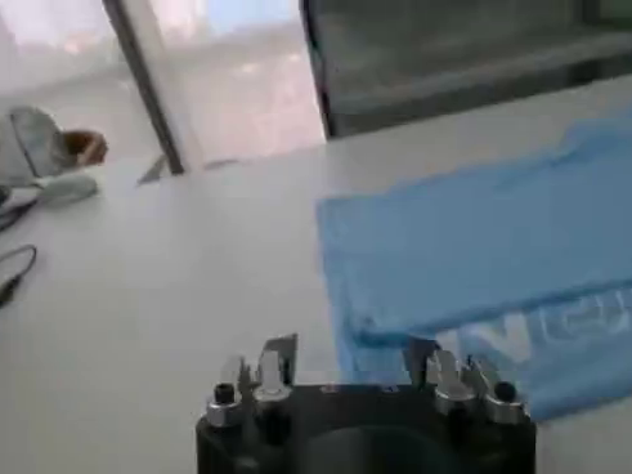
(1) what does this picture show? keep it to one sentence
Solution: it shows a robot gripper over a pale table with folded blue fabric lying on it.
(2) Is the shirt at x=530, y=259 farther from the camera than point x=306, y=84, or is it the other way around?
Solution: Point x=306, y=84.
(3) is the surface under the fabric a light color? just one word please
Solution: yes
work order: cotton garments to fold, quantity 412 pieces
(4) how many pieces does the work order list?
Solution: the work order lists 412 pieces.
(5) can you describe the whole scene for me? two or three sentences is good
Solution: a black gripper with metal fittings reaches in from the bottom edge over a pale tabletop. a folded piece of blue fabric with light lettering lies on the right, and there's a dark cable and a grey item off to the left. behind the table there are bright panes with dark frames, and the image is a bit blurry.
